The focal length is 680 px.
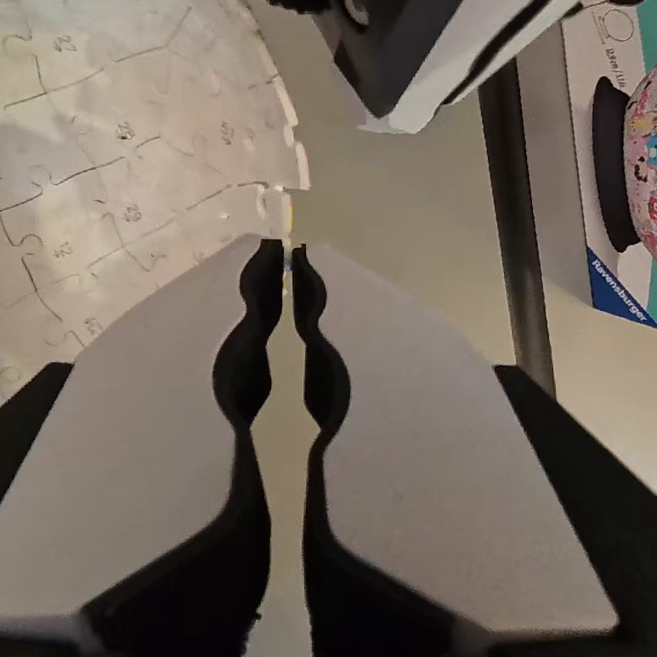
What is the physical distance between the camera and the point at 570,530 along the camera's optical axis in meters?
0.07

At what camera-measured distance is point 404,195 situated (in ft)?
0.90

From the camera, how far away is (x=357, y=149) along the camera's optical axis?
0.833 feet

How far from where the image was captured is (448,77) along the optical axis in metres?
0.13

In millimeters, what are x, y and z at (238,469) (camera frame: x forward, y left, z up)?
(78, 11, -16)

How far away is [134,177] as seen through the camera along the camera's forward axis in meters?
0.15

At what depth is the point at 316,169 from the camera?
0.25 m

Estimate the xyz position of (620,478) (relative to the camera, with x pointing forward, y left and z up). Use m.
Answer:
(0.081, -0.033, -0.017)

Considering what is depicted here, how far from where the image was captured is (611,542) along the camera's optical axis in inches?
2.89

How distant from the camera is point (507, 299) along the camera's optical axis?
1.067 feet

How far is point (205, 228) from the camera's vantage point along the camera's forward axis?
0.15 m
